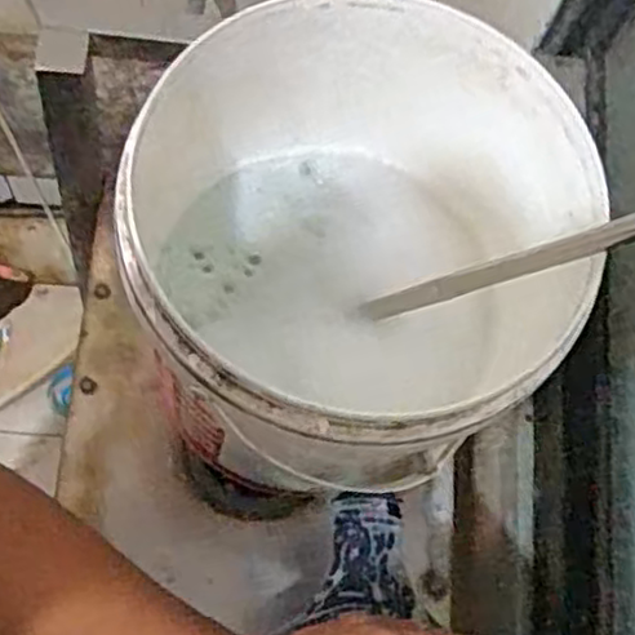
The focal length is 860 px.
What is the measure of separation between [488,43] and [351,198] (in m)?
0.162

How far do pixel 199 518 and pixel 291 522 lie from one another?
0.084 meters

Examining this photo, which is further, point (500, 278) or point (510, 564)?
point (510, 564)

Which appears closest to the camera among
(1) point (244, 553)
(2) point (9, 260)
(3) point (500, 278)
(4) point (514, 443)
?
(3) point (500, 278)

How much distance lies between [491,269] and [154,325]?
23.4 centimetres

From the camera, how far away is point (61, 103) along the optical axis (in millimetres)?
1326

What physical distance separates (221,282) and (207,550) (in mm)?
243

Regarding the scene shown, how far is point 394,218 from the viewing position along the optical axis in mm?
729

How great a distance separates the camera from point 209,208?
726 mm

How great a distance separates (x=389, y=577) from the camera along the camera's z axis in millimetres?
609

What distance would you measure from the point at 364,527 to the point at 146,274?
251 mm

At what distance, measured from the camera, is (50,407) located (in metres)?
1.411

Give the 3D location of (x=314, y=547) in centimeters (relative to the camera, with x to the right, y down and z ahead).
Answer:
(-0.3, 20.4, 74.8)

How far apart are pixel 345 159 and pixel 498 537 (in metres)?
0.383

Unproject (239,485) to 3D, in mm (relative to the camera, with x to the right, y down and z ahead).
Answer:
(-71, 154, 770)

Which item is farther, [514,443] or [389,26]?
[514,443]

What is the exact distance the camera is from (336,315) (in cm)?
69.9

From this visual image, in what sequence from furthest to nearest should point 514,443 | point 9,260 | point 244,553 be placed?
point 9,260 → point 514,443 → point 244,553

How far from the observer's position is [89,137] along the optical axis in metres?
1.398

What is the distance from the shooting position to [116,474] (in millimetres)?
777

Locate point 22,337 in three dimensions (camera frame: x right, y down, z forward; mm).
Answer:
(-530, 35, 1500)

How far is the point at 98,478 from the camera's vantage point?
775mm
